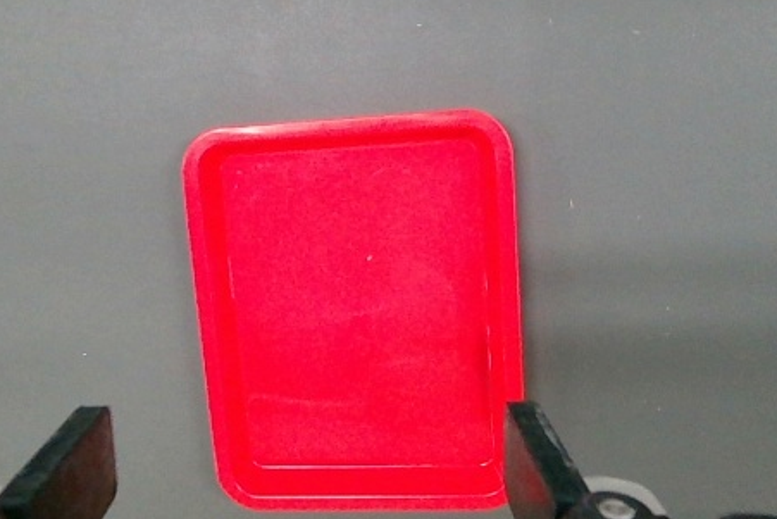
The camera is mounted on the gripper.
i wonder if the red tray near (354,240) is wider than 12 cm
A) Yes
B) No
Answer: A) Yes
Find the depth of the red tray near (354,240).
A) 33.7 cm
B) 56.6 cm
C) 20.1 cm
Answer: B) 56.6 cm
